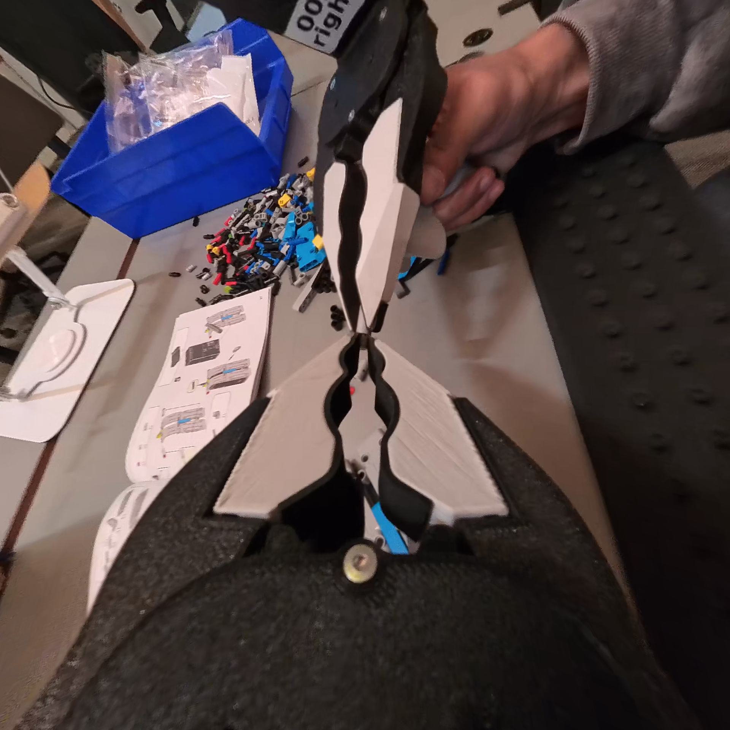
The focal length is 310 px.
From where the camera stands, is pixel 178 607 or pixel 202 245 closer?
pixel 178 607

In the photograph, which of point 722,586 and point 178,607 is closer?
point 178,607

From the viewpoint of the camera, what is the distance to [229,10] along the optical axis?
14.0cm

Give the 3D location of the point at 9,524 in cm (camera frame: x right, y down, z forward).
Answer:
(-36.3, 16.3, 31.2)

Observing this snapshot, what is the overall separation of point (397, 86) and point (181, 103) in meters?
0.390

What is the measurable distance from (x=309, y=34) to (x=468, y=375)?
0.702 feet

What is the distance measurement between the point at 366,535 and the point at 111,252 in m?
0.579

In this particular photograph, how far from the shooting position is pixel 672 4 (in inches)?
6.62

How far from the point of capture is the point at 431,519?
66 millimetres

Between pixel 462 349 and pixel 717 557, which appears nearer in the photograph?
pixel 717 557

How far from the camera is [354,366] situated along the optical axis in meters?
0.122

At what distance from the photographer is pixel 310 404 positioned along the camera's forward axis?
9.1 cm

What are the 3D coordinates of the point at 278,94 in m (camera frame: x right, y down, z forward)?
(-0.112, -0.350, 0.397)

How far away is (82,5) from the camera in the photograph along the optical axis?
111.0cm

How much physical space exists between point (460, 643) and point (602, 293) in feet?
0.697

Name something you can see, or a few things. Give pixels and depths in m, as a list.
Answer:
- grey counter (454,355): 0.225 m
- open white instruction booklet (213,379): 0.287 m

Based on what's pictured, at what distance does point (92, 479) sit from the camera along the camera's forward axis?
11.81 inches

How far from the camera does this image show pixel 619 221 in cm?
20.1
